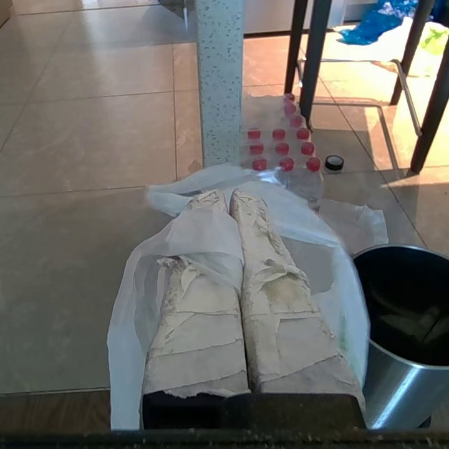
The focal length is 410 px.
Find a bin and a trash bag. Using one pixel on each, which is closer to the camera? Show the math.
Bin: pixel (433, 317), depth ≈ 61.8 cm
Trash bag: pixel (375, 24), depth ≈ 194.0 cm
Compare the depths: 61.8 < 194.0
Answer: bin
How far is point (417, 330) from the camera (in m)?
0.644
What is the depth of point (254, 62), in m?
1.834
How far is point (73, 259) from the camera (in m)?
1.022
